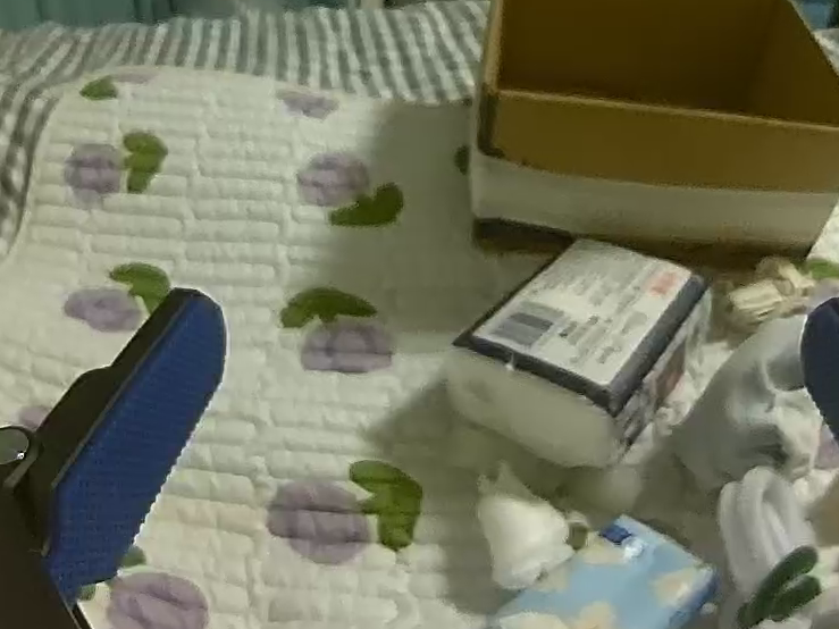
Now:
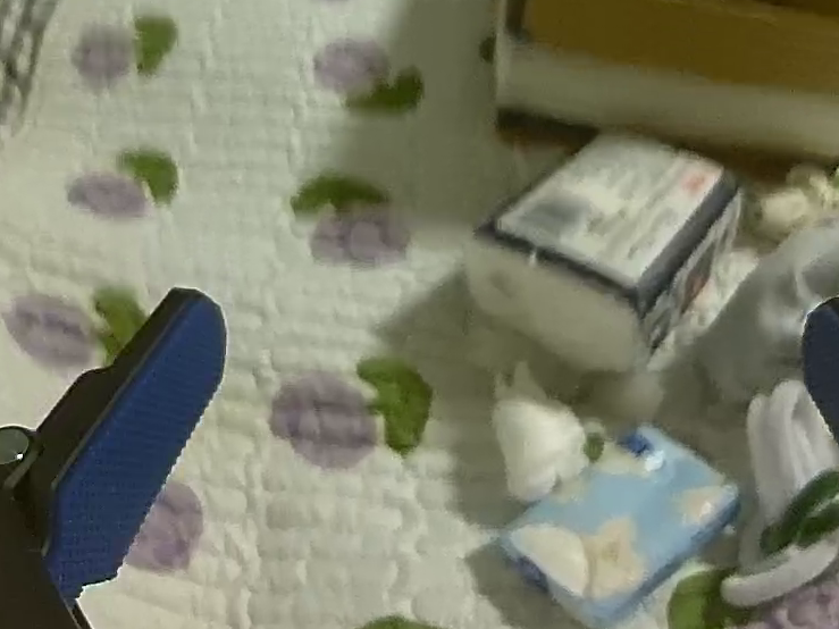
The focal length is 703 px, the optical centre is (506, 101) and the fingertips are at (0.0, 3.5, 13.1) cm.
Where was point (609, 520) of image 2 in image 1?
[590, 605]
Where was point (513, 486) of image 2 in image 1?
[499, 577]
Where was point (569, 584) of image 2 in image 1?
out of view
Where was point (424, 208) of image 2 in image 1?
[406, 319]
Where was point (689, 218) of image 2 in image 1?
[658, 320]
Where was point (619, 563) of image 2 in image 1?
out of view
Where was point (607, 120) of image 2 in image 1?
[579, 228]
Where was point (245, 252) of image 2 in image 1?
[237, 364]
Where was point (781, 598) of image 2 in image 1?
out of view
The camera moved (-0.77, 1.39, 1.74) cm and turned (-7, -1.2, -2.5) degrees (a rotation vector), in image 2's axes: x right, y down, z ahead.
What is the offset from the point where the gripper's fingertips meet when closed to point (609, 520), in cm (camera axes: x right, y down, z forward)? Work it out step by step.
In image 1: (590, 605)
Lens distortion: too large to triangulate
Depth by eye ≈ 20.9 cm
Right of the camera ≈ 3.5 cm
Down from the camera ≈ 14.4 cm
From the fingertips = (right, down, depth) − fingertips = (3.5, 14.4, 20.9) − (0.0, 3.5, 13.1) = (3.5, 10.9, 7.8) cm
Between the fingers? no
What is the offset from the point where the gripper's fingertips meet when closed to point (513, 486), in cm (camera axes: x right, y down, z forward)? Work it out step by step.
In image 1: (499, 577)
Lens distortion: too large to triangulate
Depth by eye ≈ 23.7 cm
Right of the camera ≈ 0.3 cm
Down from the camera ≈ 14.5 cm
From the fingertips = (right, down, depth) − fingertips = (0.3, 14.5, 23.7) − (0.0, 3.5, 13.1) = (0.3, 11.0, 10.6) cm
Between the fingers? no
